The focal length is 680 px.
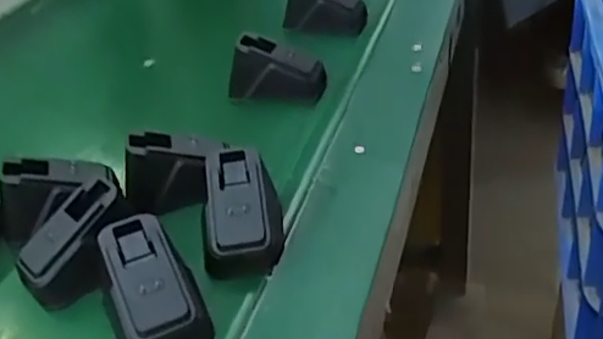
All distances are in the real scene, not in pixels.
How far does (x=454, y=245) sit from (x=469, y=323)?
13.8cm

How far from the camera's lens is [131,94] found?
52.30 inches

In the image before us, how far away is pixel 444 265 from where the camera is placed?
116.1 cm

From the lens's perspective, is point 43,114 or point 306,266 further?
point 43,114

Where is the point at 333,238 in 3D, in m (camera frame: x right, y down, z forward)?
(0.018, 0.039, 0.384)

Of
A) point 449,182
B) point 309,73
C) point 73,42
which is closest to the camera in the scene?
point 309,73

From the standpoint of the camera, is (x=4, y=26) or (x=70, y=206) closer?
(x=70, y=206)

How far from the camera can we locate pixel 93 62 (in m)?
1.298

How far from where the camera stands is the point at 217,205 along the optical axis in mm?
362

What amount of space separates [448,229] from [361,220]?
78.5cm

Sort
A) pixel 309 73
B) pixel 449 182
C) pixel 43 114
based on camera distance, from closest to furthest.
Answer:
pixel 309 73, pixel 449 182, pixel 43 114

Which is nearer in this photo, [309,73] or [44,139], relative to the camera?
[309,73]

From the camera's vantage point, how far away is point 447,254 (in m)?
1.163

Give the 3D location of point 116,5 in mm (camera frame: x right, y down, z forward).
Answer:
(-313, -278, 1159)

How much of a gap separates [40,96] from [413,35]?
3.260 ft

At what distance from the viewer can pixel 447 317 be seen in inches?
46.05

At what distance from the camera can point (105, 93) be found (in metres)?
1.349

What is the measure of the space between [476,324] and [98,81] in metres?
0.839

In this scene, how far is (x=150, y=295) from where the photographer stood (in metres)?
0.318

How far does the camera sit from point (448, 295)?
1.176m

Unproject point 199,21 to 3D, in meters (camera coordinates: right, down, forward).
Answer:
(-0.170, -0.248, 1.143)

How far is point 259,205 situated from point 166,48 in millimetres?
897

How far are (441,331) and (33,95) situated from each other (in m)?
0.922
